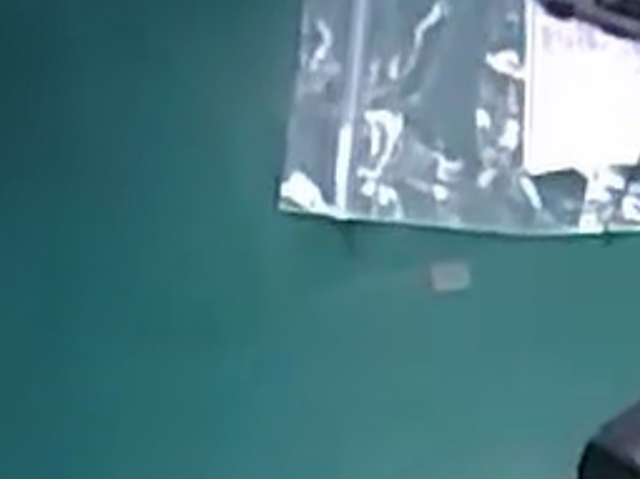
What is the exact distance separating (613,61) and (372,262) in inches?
3.14

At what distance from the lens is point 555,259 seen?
36.3 centimetres

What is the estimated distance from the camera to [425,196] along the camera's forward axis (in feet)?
1.21

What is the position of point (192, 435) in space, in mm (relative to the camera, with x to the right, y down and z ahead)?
(-25, 38, 355)

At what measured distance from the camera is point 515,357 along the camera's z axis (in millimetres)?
354

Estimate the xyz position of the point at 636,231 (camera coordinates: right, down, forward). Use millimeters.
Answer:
(64, -2, 363)

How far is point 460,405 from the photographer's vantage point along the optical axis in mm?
348

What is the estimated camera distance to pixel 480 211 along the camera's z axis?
36.9cm

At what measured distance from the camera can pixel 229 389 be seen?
0.36 m

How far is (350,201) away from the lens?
367mm

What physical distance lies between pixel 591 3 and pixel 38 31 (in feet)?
0.44

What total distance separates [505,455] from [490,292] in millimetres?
37

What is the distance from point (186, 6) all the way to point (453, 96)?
7.7cm

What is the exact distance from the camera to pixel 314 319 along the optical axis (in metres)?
0.36

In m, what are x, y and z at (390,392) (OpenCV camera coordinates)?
(0.014, 0.030, 0.353)

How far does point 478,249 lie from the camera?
0.36 m
